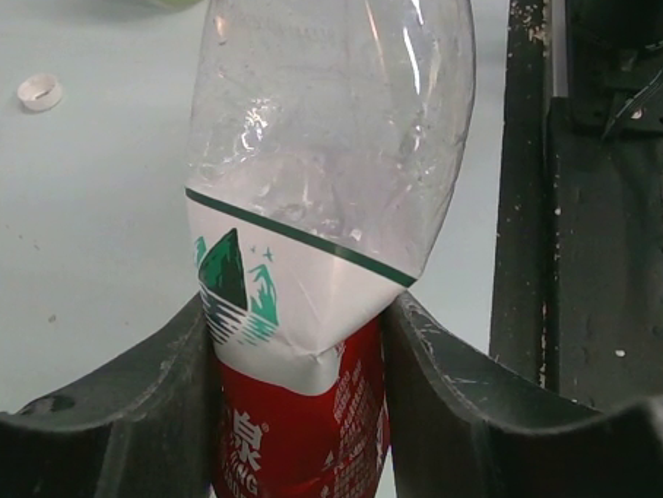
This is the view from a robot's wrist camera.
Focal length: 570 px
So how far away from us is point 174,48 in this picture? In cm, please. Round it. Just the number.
46
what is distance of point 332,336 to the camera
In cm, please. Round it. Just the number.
10
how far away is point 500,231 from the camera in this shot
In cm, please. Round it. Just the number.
35
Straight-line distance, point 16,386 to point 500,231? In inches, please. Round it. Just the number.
11
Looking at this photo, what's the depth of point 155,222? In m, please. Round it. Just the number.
0.37
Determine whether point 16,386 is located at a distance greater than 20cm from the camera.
yes
